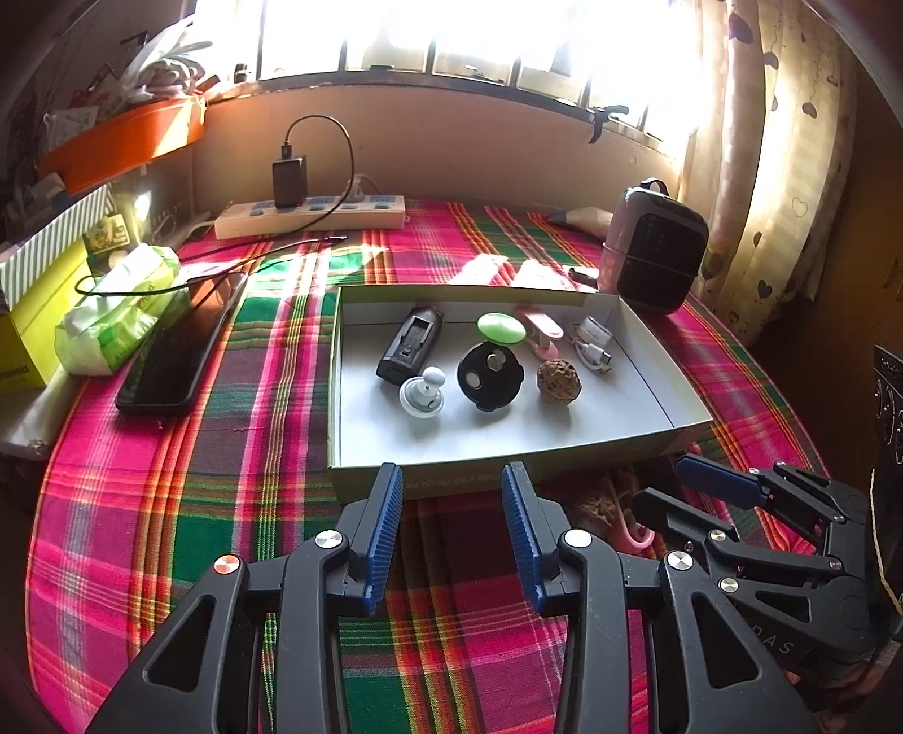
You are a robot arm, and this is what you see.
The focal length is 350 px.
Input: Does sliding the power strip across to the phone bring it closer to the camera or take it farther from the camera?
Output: closer
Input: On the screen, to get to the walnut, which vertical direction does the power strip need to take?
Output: down
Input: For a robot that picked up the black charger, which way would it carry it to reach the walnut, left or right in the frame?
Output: right
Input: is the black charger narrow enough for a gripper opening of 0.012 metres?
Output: no
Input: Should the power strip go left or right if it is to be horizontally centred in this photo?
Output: right
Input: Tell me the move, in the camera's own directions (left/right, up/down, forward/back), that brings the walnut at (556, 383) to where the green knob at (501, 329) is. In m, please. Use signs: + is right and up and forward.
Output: (-0.033, +0.035, +0.013)
